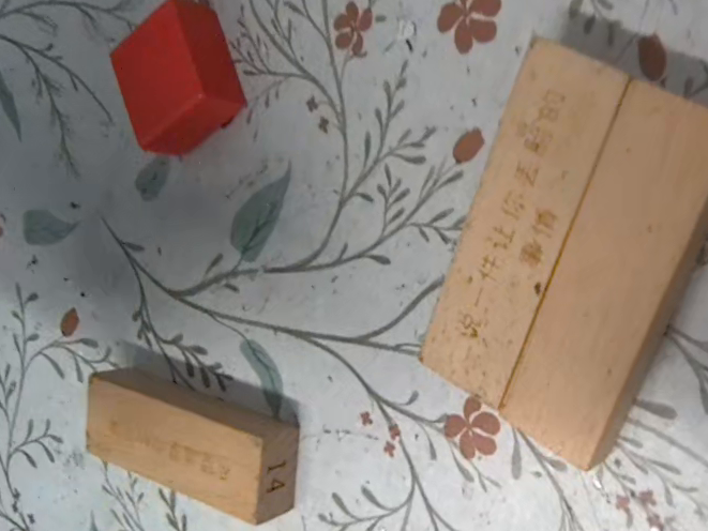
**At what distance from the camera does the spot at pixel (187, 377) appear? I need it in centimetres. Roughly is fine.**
It's roughly 25 cm from the lens.

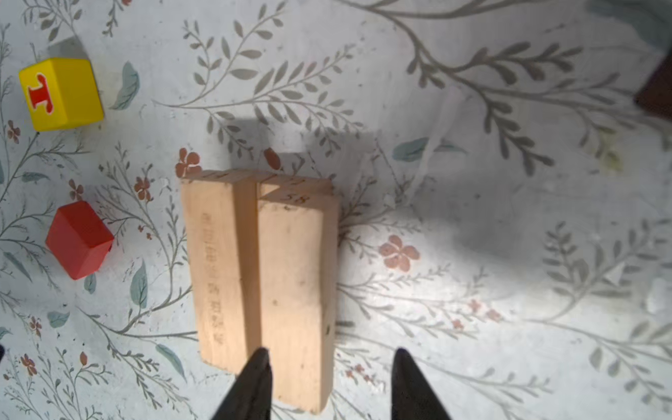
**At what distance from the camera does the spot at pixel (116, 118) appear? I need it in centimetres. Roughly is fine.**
It's roughly 17 cm from the lens.

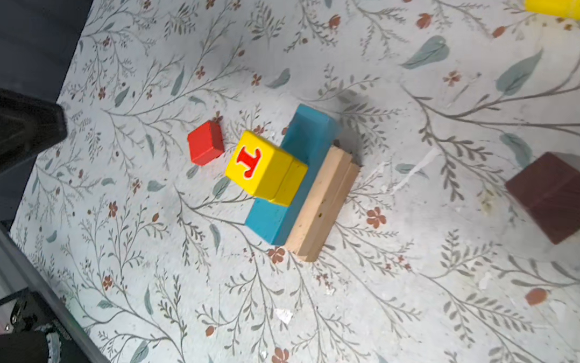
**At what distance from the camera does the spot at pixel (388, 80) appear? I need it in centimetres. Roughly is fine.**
It's roughly 26 cm from the lens.

